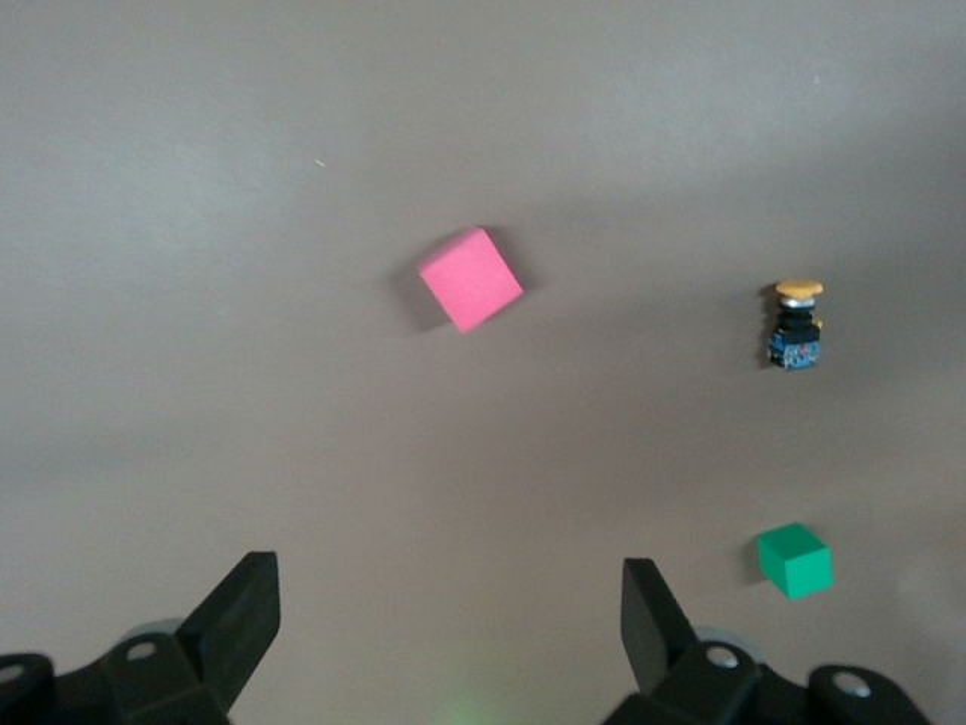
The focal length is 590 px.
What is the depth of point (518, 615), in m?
0.618
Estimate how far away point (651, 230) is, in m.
0.522
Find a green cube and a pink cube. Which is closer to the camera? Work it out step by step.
Green cube: pixel (793, 558), depth ≈ 58.9 cm
Pink cube: pixel (468, 275), depth ≈ 45.4 cm
Depths: 45.4 < 58.9
Closer: pink cube
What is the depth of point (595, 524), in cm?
60.0
